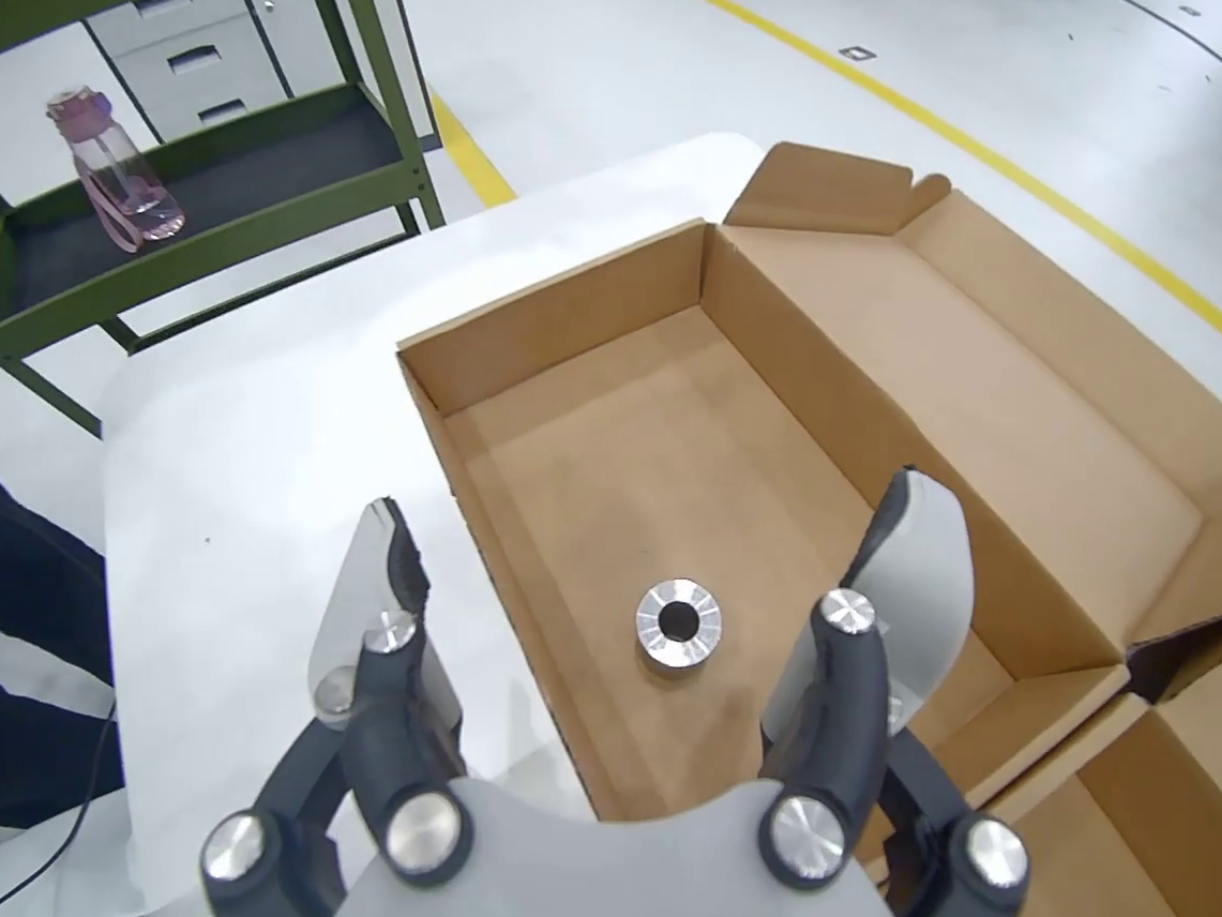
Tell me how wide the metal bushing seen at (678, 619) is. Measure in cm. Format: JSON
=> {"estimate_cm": 4}
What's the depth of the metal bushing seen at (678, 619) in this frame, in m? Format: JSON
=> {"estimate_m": 0.23}
